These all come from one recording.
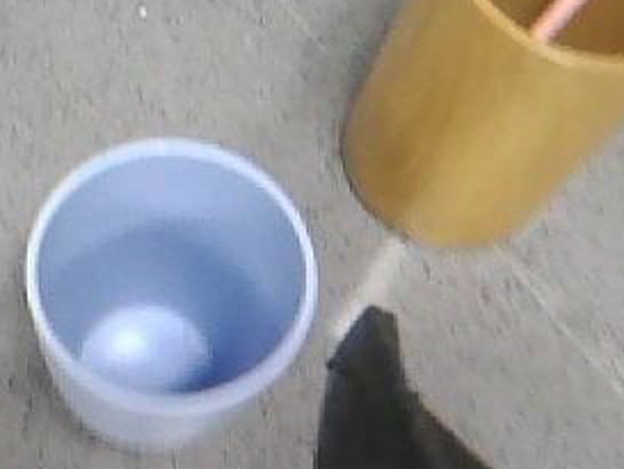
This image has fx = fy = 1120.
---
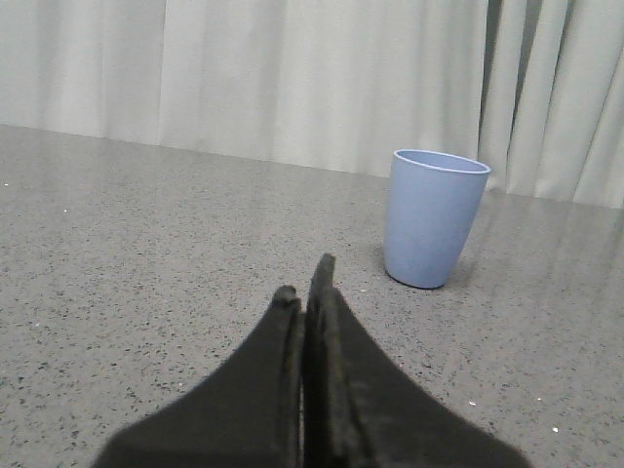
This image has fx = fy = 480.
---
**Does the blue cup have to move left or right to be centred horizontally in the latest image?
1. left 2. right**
1.

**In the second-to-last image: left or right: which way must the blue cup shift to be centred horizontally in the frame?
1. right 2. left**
1.

